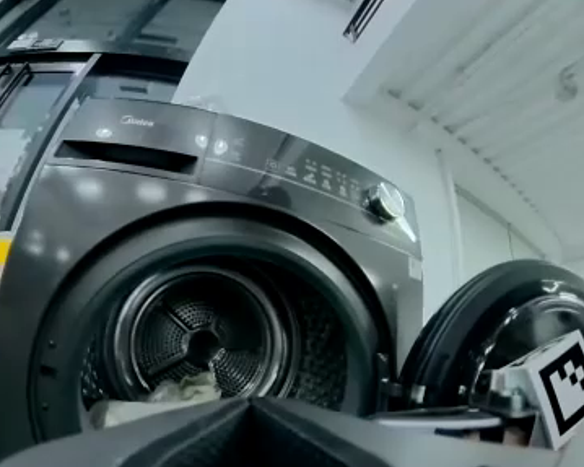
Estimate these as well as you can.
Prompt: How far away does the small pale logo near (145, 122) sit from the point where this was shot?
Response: 28.1 centimetres.

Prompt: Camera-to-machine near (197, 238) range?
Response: 26.8 centimetres.

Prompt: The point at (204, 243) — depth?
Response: 27.1 centimetres.

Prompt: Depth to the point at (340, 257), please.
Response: 33.4 centimetres.

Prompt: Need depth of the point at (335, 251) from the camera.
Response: 33.1 centimetres.

